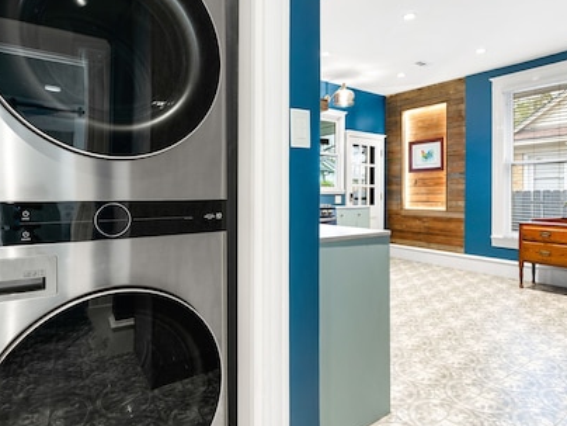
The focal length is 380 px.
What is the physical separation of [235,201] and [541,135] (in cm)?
514

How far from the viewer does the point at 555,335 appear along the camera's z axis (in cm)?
307

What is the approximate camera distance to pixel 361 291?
1.75 m

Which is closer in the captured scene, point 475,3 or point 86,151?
point 86,151

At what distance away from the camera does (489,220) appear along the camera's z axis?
5397 mm

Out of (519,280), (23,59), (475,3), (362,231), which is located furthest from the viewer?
(519,280)

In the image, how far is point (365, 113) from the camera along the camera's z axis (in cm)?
640

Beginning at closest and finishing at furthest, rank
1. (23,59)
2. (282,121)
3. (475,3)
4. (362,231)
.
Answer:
1. (23,59)
2. (282,121)
3. (362,231)
4. (475,3)

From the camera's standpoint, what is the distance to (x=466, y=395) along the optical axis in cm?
212

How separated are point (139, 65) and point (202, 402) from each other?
2.78 ft

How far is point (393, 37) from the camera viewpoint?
415 centimetres

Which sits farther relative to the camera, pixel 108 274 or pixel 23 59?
pixel 108 274

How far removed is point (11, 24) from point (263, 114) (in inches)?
23.8

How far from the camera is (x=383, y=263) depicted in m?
1.82

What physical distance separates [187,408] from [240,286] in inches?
13.3

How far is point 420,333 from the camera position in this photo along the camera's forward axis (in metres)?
3.02

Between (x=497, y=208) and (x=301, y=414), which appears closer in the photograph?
(x=301, y=414)

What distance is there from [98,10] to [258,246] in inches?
27.3

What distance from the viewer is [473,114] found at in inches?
215

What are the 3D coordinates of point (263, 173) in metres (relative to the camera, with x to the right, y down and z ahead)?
(-0.06, -0.12, 1.08)

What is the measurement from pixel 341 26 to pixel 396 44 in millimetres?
845

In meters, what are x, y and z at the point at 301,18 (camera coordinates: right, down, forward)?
(0.06, -0.64, 1.21)

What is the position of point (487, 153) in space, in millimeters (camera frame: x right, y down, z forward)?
(2840, -838, 5355)
